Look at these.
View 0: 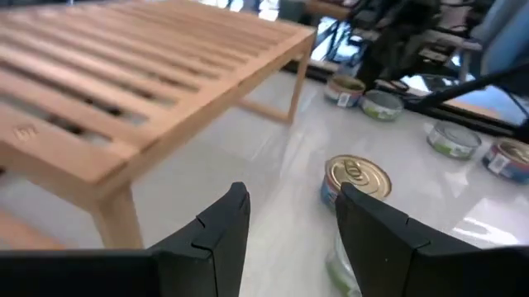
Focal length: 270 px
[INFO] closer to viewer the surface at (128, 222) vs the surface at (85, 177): The surface at (85, 177)
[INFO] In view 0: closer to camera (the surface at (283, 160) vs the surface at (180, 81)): The surface at (180, 81)
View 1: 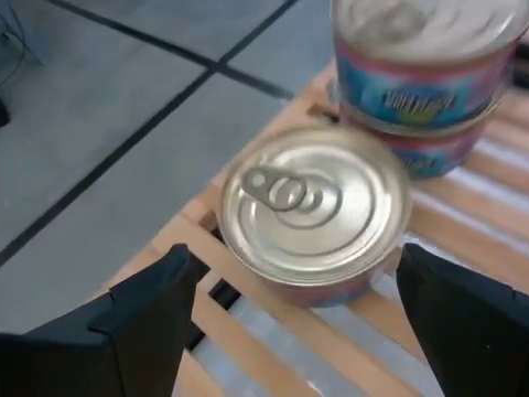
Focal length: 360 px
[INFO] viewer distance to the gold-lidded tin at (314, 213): 14.5 cm
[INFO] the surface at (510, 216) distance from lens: 18.3 cm
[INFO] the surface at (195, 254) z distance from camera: 20.7 cm
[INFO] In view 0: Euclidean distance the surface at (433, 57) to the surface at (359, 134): 19.1 cm
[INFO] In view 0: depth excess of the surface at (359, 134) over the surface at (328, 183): 17.6 cm
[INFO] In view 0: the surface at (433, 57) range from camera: 48.9 cm
